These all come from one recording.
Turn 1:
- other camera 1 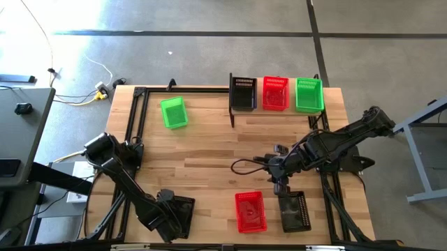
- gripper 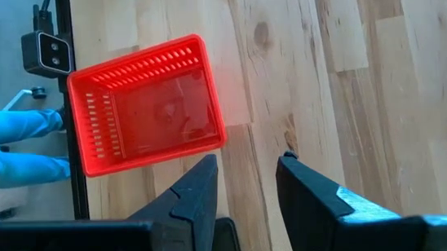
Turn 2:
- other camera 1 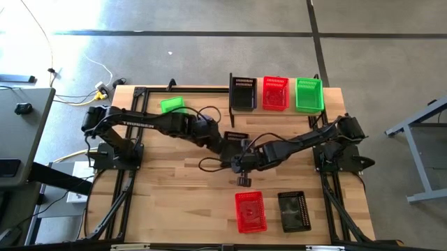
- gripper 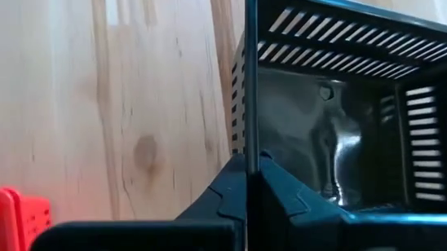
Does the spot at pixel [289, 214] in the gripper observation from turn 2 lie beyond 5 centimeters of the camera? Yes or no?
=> Yes.
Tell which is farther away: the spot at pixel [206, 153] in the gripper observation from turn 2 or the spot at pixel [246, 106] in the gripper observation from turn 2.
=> spot at pixel [206, 153] in the gripper observation from turn 2
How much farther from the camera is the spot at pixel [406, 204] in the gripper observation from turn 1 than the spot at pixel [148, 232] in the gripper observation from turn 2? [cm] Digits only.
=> 24.7
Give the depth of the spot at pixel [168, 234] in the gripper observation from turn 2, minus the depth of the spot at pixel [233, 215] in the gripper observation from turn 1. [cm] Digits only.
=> -27.5
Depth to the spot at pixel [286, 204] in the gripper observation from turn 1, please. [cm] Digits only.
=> 9.2
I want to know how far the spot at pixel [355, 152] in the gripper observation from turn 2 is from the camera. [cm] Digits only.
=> 20.1
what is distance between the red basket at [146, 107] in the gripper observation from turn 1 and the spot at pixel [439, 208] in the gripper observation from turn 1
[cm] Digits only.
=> 34.4
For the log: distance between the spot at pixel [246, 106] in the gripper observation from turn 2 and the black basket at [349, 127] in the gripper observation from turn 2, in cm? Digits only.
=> 13.3
